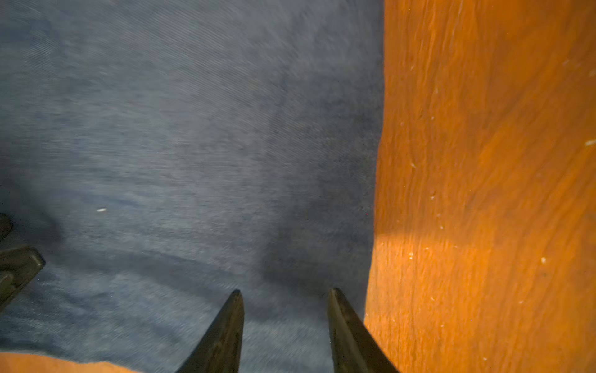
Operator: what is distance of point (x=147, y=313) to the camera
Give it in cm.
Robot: It's roughly 13.8 centimeters from the lens.
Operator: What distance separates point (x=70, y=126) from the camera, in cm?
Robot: Estimated at 12.4 centimeters.
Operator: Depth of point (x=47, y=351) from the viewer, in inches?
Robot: Roughly 6.9 inches from the viewpoint.
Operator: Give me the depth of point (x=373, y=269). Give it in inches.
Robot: It's about 5.0 inches away.
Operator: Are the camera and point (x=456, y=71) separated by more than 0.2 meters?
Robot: no
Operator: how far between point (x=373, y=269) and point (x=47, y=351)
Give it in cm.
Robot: They're about 27.3 centimeters apart.
